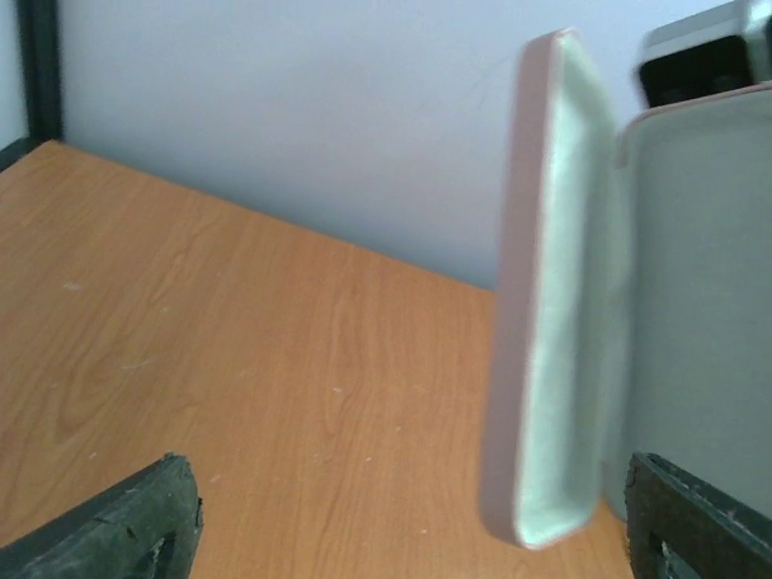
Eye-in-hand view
The separation between the fingertips and the raised lid seen at (552, 292) measures 9 centimeters.
